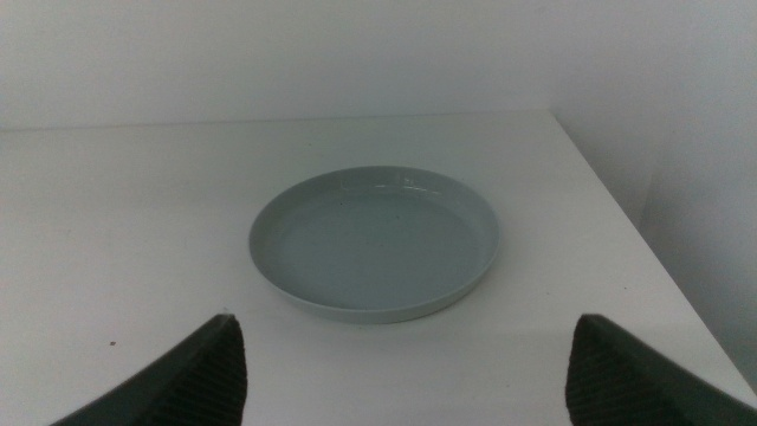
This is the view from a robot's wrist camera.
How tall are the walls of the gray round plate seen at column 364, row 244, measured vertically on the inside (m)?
Around 0.016 meters.
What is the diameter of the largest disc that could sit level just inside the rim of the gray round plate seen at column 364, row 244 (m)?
Around 0.170 meters.
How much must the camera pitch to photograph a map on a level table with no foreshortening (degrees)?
Around 57°.
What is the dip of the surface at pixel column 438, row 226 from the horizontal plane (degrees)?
Around 1°.
